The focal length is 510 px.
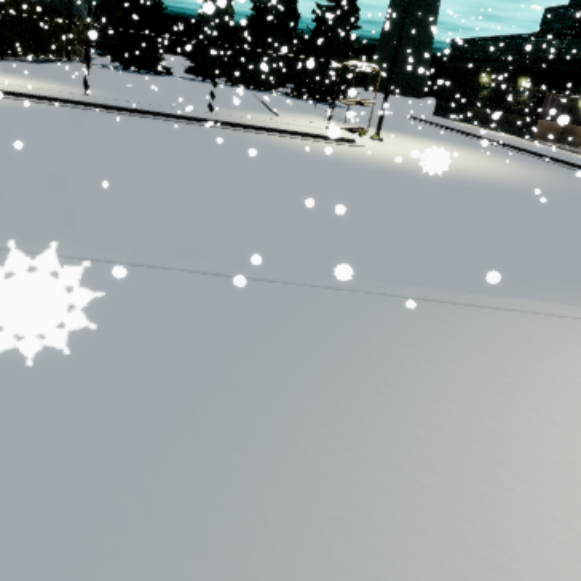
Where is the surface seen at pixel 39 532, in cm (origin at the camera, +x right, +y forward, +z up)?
(-127, 261, -119)

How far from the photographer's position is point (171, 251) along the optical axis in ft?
22.9

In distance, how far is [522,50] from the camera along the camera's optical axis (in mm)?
41127

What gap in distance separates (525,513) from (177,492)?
2129mm

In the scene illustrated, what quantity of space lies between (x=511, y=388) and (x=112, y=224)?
5.61 metres

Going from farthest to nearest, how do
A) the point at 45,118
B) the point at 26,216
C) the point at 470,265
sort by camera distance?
the point at 45,118
the point at 470,265
the point at 26,216

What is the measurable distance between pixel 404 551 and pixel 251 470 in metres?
0.93

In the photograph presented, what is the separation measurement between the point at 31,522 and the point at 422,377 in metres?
3.25

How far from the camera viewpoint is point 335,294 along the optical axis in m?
6.01

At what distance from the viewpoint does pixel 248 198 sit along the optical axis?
406 inches

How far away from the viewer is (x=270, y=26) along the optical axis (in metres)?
47.6

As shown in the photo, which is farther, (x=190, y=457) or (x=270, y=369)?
(x=270, y=369)

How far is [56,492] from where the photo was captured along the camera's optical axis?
9.30ft

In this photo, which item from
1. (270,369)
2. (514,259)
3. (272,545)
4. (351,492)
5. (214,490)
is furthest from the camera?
(514,259)

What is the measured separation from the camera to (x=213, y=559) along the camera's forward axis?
9.00ft

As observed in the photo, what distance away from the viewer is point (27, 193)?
808 cm

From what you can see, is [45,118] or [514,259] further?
[45,118]

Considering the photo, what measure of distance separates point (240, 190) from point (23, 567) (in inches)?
356

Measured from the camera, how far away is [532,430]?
439cm

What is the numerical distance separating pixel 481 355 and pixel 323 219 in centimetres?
507

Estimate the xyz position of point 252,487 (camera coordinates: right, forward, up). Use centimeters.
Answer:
(-24, 320, -113)

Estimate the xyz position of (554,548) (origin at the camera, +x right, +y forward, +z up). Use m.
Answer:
(1.46, 3.35, -1.41)
